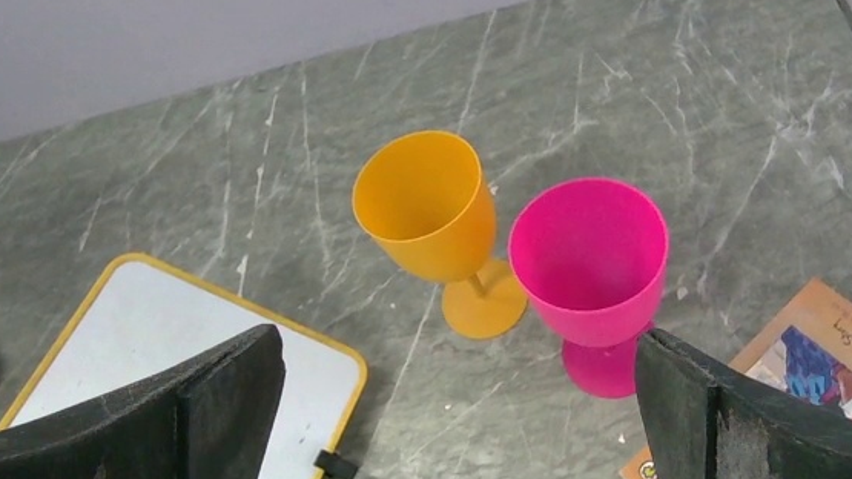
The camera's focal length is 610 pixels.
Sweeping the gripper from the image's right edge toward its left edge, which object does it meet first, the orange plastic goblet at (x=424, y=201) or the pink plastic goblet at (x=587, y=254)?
the pink plastic goblet

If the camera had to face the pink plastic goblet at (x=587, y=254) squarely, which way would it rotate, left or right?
right

